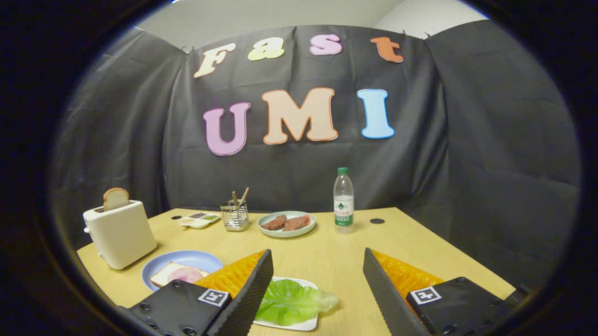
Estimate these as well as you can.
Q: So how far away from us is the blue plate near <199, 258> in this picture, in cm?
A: 36.3 centimeters
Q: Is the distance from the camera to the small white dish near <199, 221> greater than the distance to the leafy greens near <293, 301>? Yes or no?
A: yes
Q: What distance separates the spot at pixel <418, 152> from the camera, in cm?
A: 80.2 centimeters
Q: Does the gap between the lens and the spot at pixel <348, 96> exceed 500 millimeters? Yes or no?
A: yes
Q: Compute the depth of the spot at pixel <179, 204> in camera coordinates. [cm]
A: 100.1 centimeters
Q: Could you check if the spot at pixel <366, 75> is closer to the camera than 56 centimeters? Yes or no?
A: no
